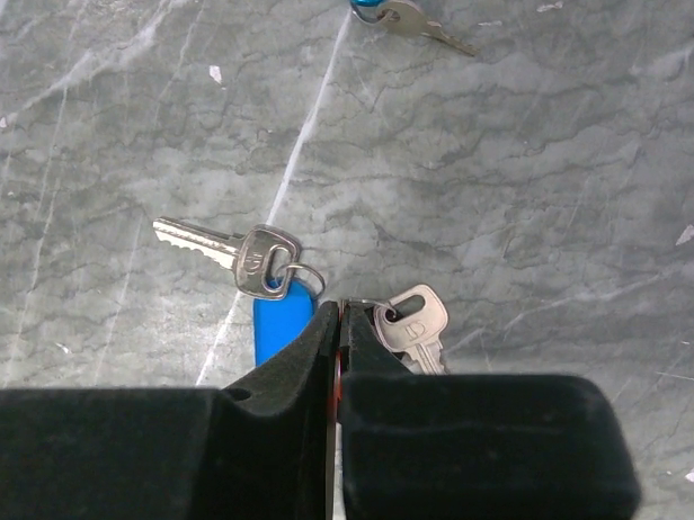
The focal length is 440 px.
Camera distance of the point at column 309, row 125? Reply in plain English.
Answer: Approximately 144 mm.
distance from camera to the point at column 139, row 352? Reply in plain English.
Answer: 174 mm from the camera.
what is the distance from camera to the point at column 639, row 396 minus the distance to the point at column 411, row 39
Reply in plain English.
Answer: Something like 22 mm.
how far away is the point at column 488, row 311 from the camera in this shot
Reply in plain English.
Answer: I'd say 153 mm.
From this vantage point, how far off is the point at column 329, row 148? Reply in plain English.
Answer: It's roughly 145 mm from the lens.
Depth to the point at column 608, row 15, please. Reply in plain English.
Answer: It's about 126 mm away.
